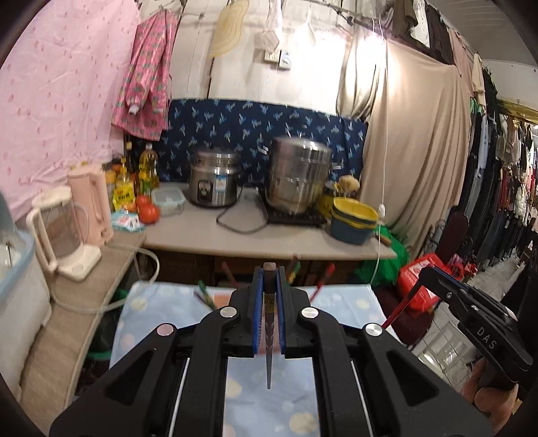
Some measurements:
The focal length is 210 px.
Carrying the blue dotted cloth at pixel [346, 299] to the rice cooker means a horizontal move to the left in the frame.
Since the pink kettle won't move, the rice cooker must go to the left in the image to meet it.
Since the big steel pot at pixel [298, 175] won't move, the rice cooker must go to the right in the image to meet it.
